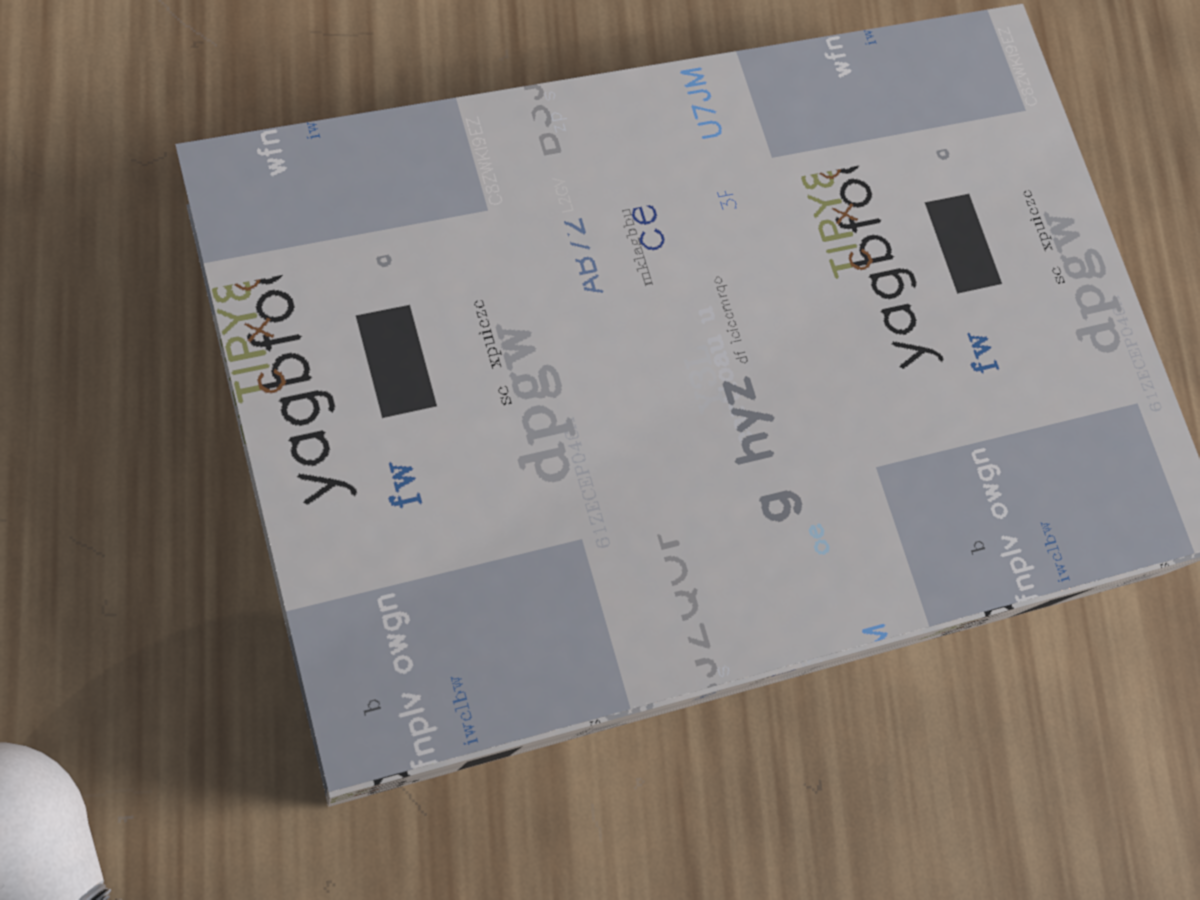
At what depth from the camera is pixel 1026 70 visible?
359mm

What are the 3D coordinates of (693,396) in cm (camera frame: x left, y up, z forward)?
(-2.0, 1.1, 32.0)

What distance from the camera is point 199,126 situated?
350mm

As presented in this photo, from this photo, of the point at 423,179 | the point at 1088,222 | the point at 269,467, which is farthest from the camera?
the point at 1088,222

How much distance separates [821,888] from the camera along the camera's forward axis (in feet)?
1.069

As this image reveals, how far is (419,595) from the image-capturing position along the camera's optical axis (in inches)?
11.73

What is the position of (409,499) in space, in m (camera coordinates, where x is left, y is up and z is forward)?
(0.038, -0.010, 0.303)

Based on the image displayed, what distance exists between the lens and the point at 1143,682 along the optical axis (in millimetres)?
353

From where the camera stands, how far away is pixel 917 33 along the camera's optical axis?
357mm

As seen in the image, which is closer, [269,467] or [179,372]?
[269,467]

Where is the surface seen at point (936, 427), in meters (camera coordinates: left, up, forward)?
(-0.073, 0.005, 0.328)

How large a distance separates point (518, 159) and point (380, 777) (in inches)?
5.27

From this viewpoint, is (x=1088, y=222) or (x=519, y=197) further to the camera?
(x=1088, y=222)

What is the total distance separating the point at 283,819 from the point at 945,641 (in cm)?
15.2

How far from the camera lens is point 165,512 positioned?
0.323 m

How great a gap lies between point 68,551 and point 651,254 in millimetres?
138

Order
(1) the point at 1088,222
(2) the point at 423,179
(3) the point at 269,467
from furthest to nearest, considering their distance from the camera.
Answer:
(1) the point at 1088,222
(2) the point at 423,179
(3) the point at 269,467

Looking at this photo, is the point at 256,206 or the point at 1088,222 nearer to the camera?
the point at 256,206

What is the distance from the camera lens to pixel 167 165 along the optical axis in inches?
13.60

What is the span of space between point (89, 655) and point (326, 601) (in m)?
0.057

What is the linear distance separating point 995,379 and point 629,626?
0.330ft

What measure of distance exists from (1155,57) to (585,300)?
0.187 m

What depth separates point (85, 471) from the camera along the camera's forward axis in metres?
0.323
